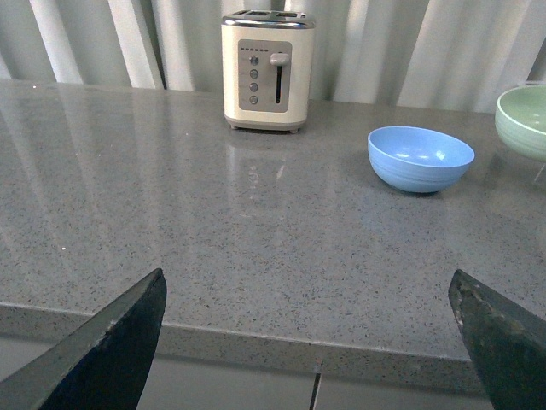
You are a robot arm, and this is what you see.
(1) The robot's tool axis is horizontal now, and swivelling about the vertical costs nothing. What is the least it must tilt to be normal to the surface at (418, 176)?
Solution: Roughly 18°.
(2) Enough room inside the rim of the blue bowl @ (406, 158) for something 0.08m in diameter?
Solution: Yes.
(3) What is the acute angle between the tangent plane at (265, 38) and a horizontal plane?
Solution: Roughly 87°.
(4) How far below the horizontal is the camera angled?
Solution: Roughly 31°.
